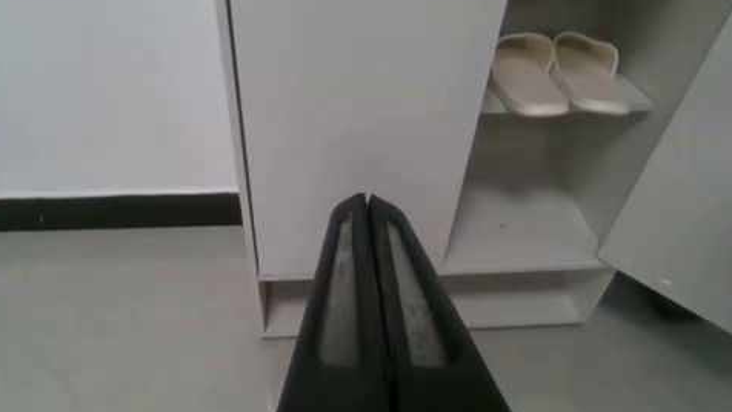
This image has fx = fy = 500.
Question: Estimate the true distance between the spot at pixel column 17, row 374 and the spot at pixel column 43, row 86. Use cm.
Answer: 45.2 cm

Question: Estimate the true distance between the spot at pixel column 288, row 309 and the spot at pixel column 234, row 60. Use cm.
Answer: 46.4 cm

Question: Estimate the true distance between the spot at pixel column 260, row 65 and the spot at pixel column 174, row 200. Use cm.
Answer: 52.3 cm

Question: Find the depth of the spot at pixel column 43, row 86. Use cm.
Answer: 77.3 cm

